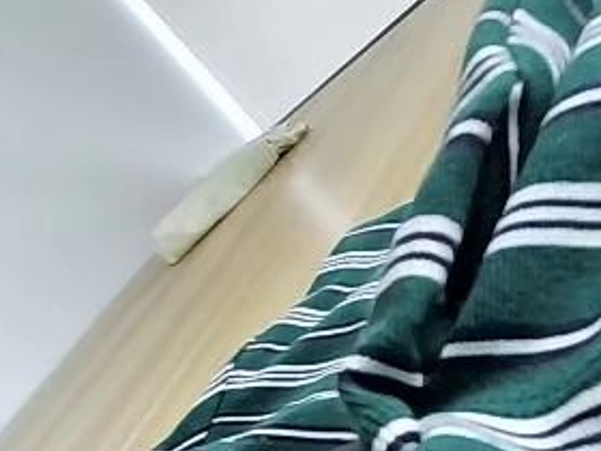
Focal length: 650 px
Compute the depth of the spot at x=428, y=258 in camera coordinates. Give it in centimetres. 9.6 centimetres.
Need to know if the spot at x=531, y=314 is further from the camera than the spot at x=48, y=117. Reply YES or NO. NO.
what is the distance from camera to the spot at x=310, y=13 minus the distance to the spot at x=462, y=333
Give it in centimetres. 87.3 centimetres.
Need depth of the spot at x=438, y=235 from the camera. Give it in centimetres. 9.9 centimetres.
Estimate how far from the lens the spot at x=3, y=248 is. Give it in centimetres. 75.7 centimetres.
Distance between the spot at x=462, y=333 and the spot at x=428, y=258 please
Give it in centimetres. 1.5 centimetres.
